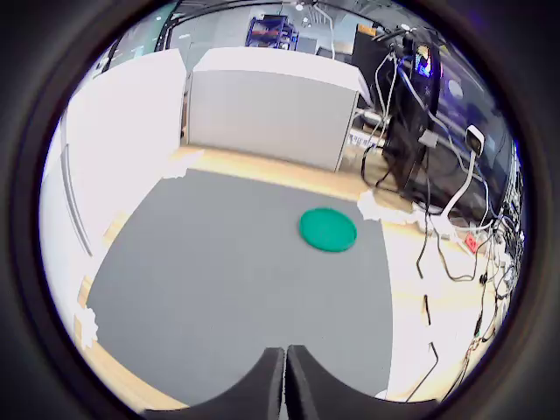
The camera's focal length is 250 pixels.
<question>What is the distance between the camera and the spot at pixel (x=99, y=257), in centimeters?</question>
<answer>The distance between the lens and the spot at pixel (x=99, y=257) is 24.1 centimetres.</answer>
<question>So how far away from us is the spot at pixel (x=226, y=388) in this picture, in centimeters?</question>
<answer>The distance from the camera to the spot at pixel (x=226, y=388) is 16.6 centimetres.</answer>
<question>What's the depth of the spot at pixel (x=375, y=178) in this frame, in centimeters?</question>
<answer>The spot at pixel (x=375, y=178) has a depth from the camera of 50.3 centimetres.</answer>
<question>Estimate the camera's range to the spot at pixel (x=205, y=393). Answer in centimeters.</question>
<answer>As far as I can tell, the spot at pixel (x=205, y=393) is 15.4 centimetres from the camera.</answer>
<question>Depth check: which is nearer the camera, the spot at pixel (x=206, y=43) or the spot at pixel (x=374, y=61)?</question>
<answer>The spot at pixel (x=206, y=43) and the spot at pixel (x=374, y=61) differ in depth, and the closer of them is the spot at pixel (x=374, y=61).</answer>
